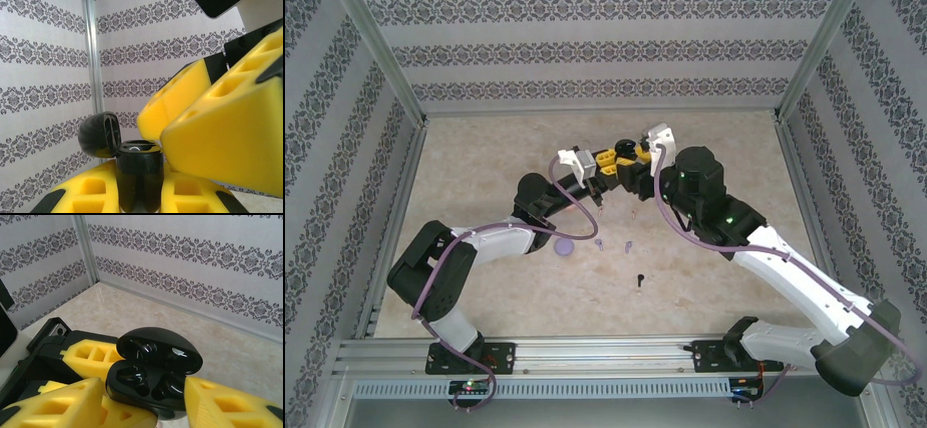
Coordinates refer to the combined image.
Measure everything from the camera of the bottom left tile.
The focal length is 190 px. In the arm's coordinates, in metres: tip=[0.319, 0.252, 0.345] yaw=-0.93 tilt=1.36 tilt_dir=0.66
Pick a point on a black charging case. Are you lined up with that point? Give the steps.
Black charging case: pixel (152, 382)
Spot straight below the gripper: (144, 389)
Error right in the picture ≈ 0.004 m
Error up in the picture ≈ 0.003 m
Picture right, in the arm's axes = (cos(yaw), sin(yaw)) = (cos(-0.93), sin(-0.93)) = (0.598, -0.802)
Picture up, in the arm's axes = (-sin(yaw), cos(yaw)) = (0.802, 0.598)
Move = error right × picture right + error up × picture up = 0.004 × (0.598, -0.802) + 0.003 × (0.802, 0.598) = (0.005, -0.001) m
Target = tip + move = (0.319, 0.252) + (0.005, -0.001) = (0.324, 0.251) m
Distance to move = √(0.005² + (-0.001)²) = 0.005 m
Lined up (within 0.02 m)? 0.005 < 0.02, so yes
